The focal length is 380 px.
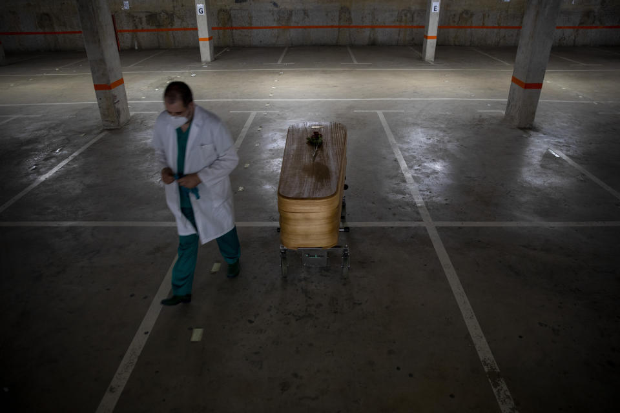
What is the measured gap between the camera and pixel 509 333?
3.28 metres

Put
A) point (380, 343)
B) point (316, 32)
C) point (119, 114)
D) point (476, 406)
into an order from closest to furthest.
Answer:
point (476, 406) → point (380, 343) → point (119, 114) → point (316, 32)

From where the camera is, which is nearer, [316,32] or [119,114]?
[119,114]

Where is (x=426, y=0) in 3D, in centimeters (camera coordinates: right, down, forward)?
(524, -924, 1709)

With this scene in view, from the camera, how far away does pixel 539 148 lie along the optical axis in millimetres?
7062

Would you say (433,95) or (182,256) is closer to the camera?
(182,256)

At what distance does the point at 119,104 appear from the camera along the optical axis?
8.33 meters

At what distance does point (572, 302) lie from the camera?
359 centimetres

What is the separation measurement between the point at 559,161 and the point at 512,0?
14.3m

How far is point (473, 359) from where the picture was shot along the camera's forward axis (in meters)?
3.05

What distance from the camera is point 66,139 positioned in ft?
25.4

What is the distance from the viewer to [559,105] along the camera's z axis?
9477mm

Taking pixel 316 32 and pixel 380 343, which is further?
pixel 316 32

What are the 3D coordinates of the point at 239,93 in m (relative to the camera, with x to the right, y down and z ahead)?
(-2.02, -3.23, 10.85)

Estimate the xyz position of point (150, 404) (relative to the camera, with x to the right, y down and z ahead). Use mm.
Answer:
(-1153, 1433, 2754)

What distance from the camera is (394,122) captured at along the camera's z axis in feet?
27.7

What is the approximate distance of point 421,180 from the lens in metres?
5.92

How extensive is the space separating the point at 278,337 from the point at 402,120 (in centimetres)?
656

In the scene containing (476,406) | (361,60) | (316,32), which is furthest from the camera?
(316,32)

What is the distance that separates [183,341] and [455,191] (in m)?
4.20

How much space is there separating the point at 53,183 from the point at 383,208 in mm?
5096

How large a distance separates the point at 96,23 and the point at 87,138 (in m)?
2.23

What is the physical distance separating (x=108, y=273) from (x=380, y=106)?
7432 millimetres
